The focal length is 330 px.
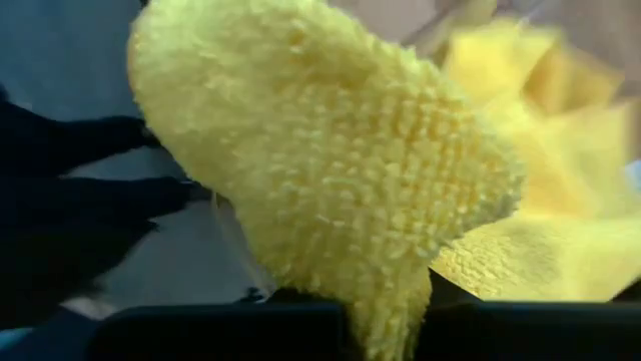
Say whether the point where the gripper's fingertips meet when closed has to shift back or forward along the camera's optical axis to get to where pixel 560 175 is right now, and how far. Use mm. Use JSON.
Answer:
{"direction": "forward", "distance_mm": 68}

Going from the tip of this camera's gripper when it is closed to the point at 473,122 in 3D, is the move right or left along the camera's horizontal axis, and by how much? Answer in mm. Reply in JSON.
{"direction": "right", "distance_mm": 19}

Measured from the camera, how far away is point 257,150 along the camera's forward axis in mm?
71

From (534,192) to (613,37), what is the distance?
13.6cm

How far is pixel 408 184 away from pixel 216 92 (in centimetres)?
4.6

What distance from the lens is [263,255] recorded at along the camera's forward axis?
71 mm

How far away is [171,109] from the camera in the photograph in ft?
0.25

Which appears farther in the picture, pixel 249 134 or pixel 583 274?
pixel 583 274

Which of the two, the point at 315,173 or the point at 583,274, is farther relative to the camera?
the point at 583,274

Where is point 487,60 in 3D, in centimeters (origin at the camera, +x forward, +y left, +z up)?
(17.5, -8.7, 6.5)

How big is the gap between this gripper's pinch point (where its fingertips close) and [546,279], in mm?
109

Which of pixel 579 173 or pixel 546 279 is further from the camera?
pixel 579 173

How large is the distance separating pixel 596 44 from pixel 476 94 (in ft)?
0.40

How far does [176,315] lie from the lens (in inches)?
1.35

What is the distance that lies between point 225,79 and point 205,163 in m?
0.02

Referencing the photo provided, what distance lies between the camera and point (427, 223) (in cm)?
6.5

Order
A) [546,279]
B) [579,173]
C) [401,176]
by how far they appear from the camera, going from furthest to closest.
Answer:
[579,173]
[546,279]
[401,176]

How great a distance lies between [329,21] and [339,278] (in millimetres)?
53

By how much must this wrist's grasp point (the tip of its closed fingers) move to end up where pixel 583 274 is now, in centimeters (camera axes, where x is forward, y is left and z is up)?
(5.1, -11.7, -2.8)

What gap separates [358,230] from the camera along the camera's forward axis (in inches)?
2.54

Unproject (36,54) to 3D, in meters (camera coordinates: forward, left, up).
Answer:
(1.081, 0.978, 0.425)

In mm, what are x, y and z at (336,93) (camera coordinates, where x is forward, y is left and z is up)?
(68, -2, 18)

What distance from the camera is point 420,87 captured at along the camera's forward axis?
0.07m

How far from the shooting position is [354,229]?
0.212 feet

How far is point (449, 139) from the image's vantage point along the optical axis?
66 mm

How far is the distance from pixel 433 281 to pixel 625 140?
197 mm

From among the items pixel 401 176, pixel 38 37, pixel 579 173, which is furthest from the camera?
pixel 38 37
